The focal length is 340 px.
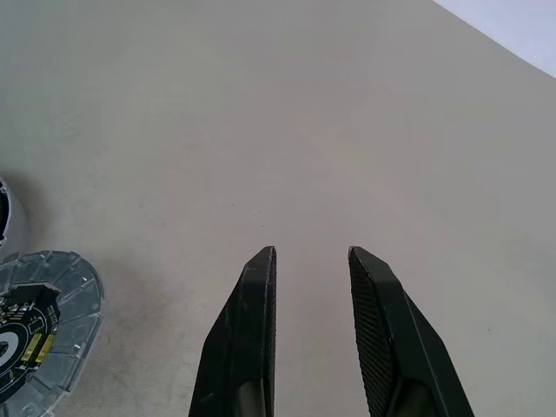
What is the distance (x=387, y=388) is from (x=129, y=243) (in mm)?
182

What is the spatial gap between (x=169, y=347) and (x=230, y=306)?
131mm

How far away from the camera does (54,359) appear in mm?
122

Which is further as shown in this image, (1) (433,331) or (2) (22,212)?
(2) (22,212)

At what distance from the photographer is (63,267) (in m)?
0.15

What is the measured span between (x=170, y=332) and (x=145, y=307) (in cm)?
2.0

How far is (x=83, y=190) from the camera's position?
0.730ft

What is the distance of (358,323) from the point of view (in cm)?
8.8

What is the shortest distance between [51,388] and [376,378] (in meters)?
0.11

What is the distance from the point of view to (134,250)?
20.9cm

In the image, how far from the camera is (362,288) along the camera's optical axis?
0.280ft

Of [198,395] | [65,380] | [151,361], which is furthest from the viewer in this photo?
[151,361]

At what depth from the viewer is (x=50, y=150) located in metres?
0.23

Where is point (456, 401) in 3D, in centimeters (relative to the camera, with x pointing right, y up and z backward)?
(3.2, -3.4, -5.9)

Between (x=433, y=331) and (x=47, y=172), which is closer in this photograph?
(x=433, y=331)

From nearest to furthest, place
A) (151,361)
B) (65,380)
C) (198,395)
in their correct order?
(198,395) < (65,380) < (151,361)

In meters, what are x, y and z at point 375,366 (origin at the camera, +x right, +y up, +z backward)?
(0.022, -0.034, -0.073)

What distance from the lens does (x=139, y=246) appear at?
211 millimetres

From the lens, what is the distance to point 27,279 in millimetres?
138

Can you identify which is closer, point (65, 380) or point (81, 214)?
point (65, 380)

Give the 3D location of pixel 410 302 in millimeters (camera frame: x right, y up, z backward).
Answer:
(29, -21, -74)

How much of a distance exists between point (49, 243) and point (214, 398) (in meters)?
0.19
